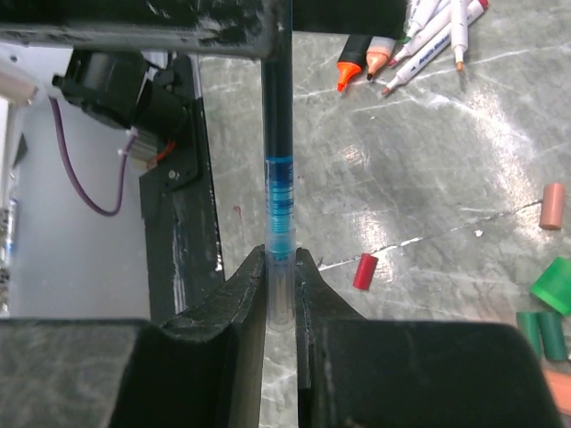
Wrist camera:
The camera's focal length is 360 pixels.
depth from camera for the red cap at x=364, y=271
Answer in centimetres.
It's about 30.9cm away.
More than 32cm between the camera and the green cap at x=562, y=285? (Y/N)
N
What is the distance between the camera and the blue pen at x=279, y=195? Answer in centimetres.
The depth is 12.2cm.
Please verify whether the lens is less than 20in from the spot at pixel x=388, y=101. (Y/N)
Y
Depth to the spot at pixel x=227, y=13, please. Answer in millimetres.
Maybe 73mm.
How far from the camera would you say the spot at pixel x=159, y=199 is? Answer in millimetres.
The depth is 483mm.
